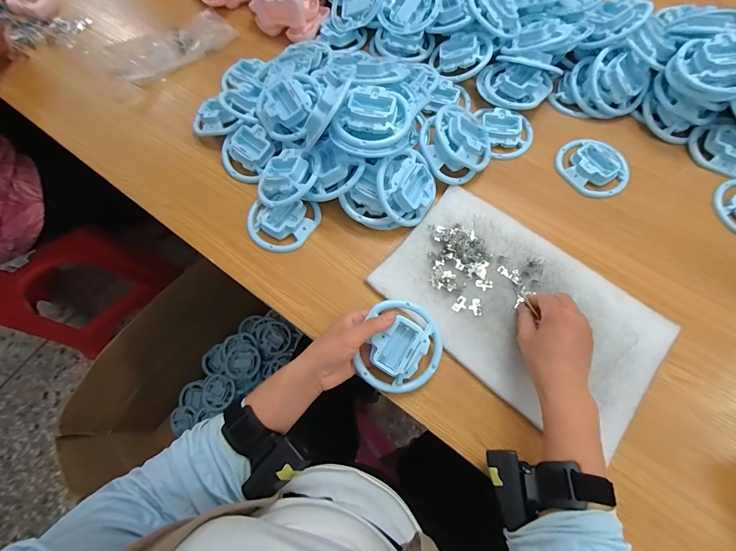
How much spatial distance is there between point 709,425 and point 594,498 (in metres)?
0.223

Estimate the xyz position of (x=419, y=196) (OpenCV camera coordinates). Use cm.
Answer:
(7.0, -10.6, 46.7)

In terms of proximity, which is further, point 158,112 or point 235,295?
point 235,295

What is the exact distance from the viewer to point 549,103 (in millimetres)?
560

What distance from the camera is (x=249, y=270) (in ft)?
1.570

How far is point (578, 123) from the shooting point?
55.3 cm

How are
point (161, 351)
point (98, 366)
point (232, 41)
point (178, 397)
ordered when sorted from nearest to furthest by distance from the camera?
point (232, 41), point (98, 366), point (161, 351), point (178, 397)

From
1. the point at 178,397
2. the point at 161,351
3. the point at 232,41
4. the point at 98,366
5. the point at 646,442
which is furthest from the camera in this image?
the point at 178,397

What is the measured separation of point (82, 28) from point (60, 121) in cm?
23.2

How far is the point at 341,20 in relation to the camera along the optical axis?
613 millimetres

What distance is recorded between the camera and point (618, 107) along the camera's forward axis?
1.774 feet

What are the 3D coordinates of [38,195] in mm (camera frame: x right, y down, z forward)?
(-680, -165, 712)

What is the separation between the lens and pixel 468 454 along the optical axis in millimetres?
377

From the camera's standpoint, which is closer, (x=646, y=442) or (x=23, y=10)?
(x=646, y=442)

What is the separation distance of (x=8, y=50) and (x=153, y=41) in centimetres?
25.8

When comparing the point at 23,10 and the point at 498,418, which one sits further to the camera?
the point at 23,10

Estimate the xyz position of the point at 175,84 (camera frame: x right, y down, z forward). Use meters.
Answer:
(-0.340, -0.339, 0.611)

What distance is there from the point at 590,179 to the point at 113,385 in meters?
1.060

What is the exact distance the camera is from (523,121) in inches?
21.19

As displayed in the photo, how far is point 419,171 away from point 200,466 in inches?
16.64

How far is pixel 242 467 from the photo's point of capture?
0.348 m

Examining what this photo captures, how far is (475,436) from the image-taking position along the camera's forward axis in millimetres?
387

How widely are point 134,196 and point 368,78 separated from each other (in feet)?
1.239
